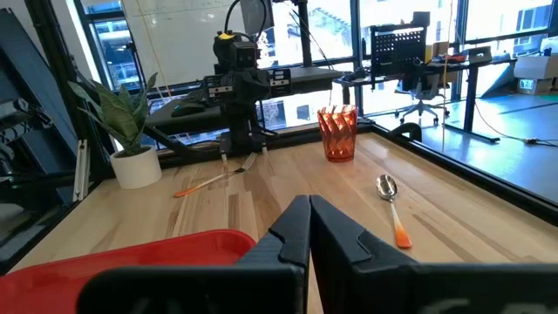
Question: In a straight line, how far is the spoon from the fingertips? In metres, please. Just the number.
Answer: 0.406

